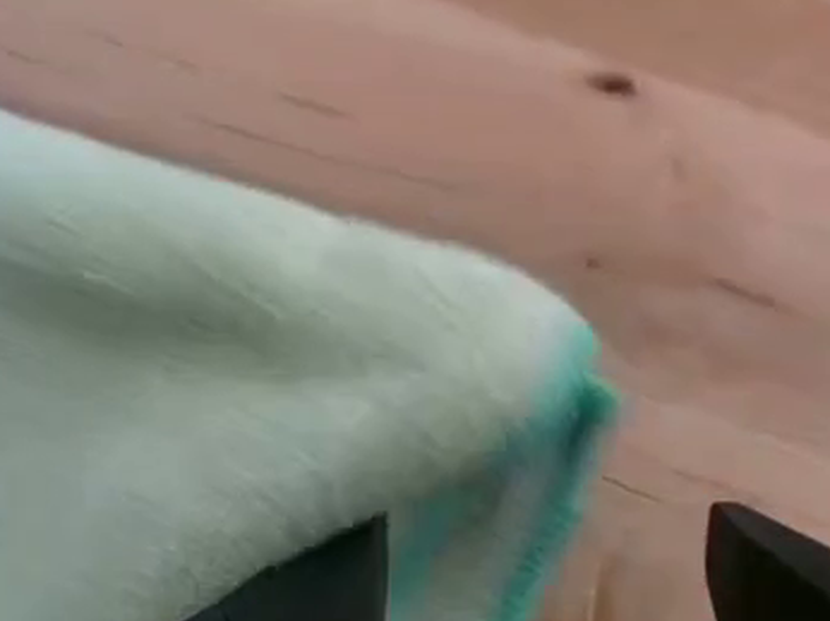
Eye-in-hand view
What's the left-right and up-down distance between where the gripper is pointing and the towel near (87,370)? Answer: left 7.1 cm; up 1.9 cm
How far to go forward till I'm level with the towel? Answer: 1.8 cm
